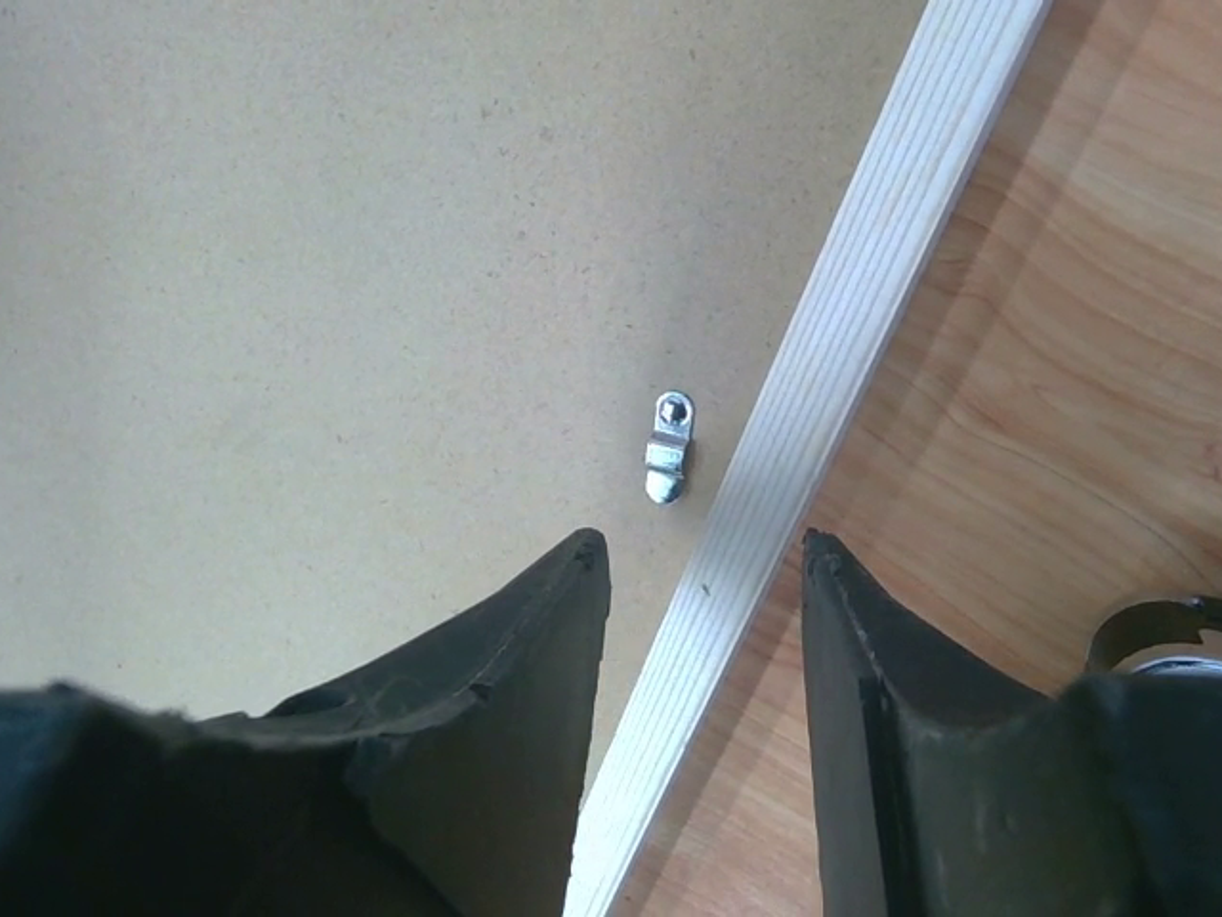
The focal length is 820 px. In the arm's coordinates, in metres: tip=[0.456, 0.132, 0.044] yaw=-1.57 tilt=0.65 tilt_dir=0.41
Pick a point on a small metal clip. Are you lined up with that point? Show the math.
Small metal clip: at (676, 411)
Spot straight below the gripper: (720, 522)
Error right in the image ≈ -0.010 m
Error up in the image ≈ 0.021 m
Image right, in the arm's axes = (cos(yaw), sin(yaw)) = (cos(-1.57), sin(-1.57)) = (0.001, -1.000)
Image up, in the arm's axes = (-sin(yaw), cos(yaw)) = (1.000, 0.001)
Move = error right × image right + error up × image up = -0.010 × (0.001, -1.000) + 0.021 × (1.000, 0.001) = (0.021, 0.010) m
Target = tip + move = (0.456, 0.132) + (0.021, 0.010) = (0.477, 0.142) m
Length of the move = √(0.021² + 0.010²) = 0.023 m
Lined up (within 0.02 m)? 0.023 ≥ 0.02, so no
